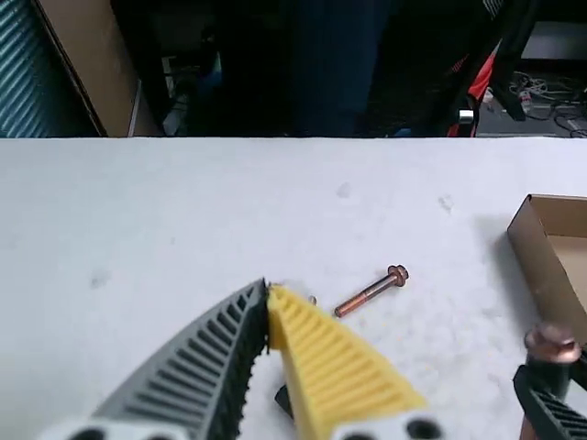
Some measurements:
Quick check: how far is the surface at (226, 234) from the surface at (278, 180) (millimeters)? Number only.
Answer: 74
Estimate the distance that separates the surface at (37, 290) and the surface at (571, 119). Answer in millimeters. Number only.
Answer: 1792
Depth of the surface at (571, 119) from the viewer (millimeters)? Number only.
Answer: 1532
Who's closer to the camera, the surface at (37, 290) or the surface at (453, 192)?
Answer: surface at (37, 290)
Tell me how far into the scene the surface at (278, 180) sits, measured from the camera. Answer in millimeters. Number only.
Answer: 369
